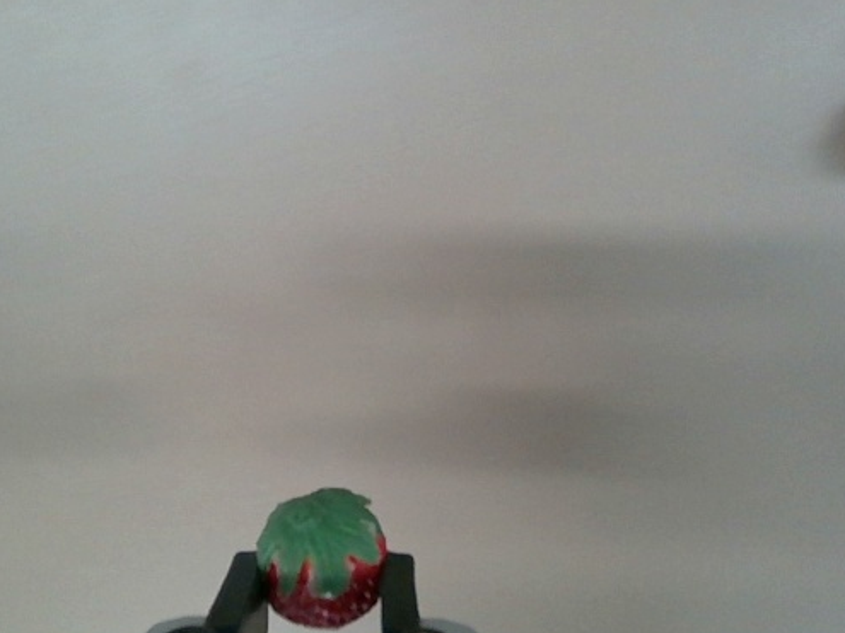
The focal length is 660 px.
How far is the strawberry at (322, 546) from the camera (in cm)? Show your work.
Real span ≈ 3.1 cm
Edges: (322, 488), (322, 627)
Span in pixels = 627 - 488 = 139 px
Distance = focal length * real span / span in pixels = 660 * 3.1 / 139 = 14.7 cm
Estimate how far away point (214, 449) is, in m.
0.344
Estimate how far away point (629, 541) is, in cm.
35.3
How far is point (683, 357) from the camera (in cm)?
31.9
